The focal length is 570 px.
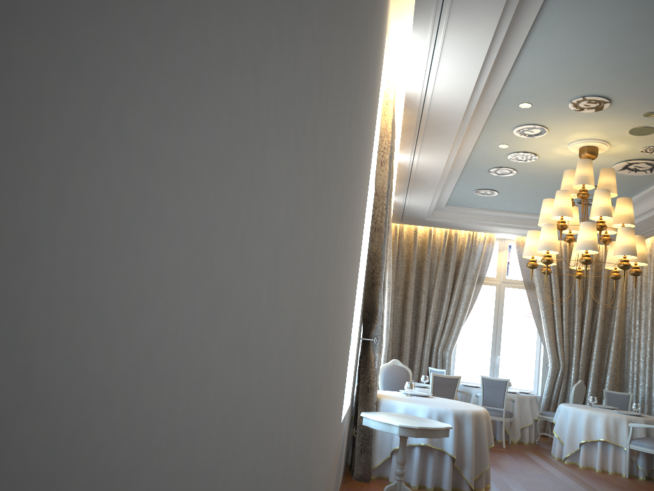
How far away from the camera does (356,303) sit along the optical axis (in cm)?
591

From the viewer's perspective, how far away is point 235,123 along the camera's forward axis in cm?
75

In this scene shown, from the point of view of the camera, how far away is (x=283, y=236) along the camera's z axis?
117cm

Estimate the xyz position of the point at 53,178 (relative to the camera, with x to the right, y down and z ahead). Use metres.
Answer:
(-0.18, -0.04, 0.37)

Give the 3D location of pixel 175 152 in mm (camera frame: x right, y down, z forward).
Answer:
(-150, -92, 560)

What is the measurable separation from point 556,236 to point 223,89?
6.93m

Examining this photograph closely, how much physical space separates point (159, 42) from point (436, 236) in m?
12.3

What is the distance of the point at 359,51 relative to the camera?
8.07ft

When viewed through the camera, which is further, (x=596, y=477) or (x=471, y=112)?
(x=596, y=477)

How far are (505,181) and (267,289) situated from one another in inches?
353

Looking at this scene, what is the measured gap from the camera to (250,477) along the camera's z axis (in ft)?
3.63

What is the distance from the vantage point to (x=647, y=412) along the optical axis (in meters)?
10.4

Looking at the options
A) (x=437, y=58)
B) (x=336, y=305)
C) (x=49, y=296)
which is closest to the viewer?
(x=49, y=296)

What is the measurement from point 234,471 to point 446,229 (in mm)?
11803

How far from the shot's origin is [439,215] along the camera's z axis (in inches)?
458

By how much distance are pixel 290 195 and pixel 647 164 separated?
26.5 feet

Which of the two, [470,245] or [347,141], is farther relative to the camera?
[470,245]

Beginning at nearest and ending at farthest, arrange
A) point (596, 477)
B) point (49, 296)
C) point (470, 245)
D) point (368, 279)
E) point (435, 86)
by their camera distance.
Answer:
point (49, 296), point (435, 86), point (368, 279), point (596, 477), point (470, 245)

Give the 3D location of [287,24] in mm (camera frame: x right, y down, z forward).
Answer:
(-69, -389, 1000)

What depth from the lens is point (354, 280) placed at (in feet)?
13.2

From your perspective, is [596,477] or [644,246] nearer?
[644,246]

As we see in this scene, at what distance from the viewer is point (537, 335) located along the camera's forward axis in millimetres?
12221

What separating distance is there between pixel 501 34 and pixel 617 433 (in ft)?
20.5
